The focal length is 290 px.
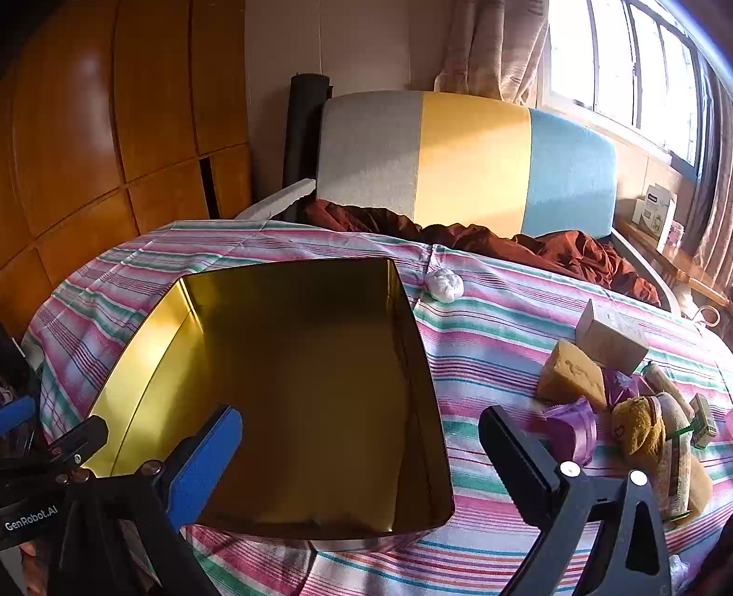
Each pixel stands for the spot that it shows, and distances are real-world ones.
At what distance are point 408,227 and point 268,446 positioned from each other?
0.468 meters

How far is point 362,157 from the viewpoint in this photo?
3.072 feet

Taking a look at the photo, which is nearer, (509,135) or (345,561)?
(345,561)

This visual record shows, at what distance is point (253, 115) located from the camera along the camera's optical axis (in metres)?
1.169

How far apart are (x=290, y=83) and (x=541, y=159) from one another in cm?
104.0

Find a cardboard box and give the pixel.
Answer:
[610, 338]

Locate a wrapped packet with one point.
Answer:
[676,462]

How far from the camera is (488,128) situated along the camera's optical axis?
0.778 m

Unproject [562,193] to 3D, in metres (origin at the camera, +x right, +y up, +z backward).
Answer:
(0.665, 0.368, -0.766)

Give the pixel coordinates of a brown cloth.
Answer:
(506, 241)

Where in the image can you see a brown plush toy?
(640,427)

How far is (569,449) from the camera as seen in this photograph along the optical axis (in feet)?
0.510

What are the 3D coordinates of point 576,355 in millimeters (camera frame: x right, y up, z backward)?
(206, -52, -223)

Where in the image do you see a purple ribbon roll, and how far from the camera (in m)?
(570, 427), 0.161 m

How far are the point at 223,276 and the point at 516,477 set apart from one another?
35.2cm

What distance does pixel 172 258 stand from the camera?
19.32 inches

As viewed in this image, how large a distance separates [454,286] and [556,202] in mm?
767

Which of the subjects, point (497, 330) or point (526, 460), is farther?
point (497, 330)

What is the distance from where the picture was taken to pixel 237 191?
121.5cm

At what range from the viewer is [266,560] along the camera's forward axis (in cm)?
11.6

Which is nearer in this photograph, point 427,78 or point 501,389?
point 501,389

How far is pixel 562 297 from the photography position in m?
0.369

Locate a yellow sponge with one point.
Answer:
(571, 376)
